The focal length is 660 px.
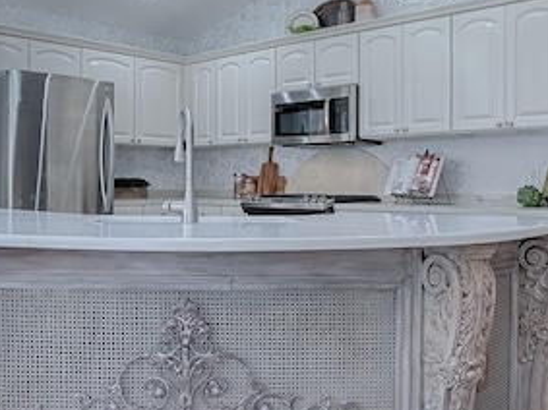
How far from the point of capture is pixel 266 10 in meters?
5.73

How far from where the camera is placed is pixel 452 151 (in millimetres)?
4758

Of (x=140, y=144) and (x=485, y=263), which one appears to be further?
(x=140, y=144)

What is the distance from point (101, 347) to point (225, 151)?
429cm

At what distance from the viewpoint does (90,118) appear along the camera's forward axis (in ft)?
15.6

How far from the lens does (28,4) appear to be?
5.05 m

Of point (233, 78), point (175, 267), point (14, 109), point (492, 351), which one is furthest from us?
point (233, 78)

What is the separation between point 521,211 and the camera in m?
3.88

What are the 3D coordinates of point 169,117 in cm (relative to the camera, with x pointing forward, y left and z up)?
(582, 94, 79)

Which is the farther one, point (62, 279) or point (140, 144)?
point (140, 144)

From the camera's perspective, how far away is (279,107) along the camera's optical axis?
17.2ft

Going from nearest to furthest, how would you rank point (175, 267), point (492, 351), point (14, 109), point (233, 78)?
point (175, 267)
point (492, 351)
point (14, 109)
point (233, 78)

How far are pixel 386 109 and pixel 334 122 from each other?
0.41m

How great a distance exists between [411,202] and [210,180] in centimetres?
223

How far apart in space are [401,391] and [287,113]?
3417 millimetres

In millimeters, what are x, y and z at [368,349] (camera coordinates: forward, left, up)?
(2038, -277, -431)

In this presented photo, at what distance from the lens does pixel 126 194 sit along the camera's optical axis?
552cm

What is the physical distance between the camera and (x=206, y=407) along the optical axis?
1978 mm

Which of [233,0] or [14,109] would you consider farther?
[233,0]

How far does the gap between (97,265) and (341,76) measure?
339cm

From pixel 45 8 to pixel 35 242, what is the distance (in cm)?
418

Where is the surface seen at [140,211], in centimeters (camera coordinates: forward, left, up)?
(537, 111, -5)

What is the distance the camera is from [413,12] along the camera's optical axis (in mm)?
4718
